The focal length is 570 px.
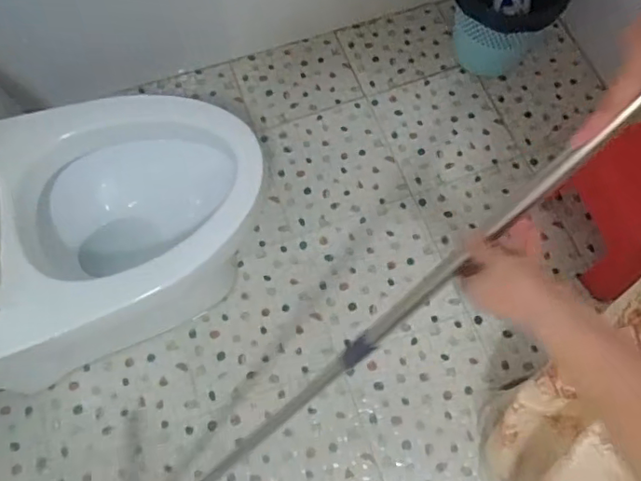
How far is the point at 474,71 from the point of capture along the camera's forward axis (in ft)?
4.808

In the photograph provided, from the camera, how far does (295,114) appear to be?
1413 mm

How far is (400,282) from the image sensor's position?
1.268 metres

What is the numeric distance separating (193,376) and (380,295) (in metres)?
0.429

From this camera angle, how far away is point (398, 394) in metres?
1.183

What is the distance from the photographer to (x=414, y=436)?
3.818 ft

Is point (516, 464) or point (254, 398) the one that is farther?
point (254, 398)

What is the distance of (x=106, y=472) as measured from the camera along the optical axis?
1.172 meters

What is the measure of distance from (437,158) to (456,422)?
1.985 ft

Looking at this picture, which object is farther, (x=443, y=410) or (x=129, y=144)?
(x=443, y=410)

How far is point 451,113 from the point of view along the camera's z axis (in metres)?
1.415

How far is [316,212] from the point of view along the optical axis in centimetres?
133.8

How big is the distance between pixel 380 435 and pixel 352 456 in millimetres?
68

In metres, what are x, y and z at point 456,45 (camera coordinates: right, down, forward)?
(0.367, -0.525, 1.473)

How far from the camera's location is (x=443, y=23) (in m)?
1.497

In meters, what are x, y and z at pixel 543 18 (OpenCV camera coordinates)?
(0.514, -0.511, 1.248)

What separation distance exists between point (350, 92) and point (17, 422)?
1.034 meters

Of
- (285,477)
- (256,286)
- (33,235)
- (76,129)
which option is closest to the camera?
(76,129)

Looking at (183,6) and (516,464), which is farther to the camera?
(183,6)

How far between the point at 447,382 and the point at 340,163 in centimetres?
55.5

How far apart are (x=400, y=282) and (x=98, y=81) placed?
0.872 m

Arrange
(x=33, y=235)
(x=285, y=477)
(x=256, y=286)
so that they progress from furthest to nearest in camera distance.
(x=256, y=286) > (x=285, y=477) > (x=33, y=235)

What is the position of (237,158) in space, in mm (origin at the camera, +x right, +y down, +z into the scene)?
(-140, -141, 960)
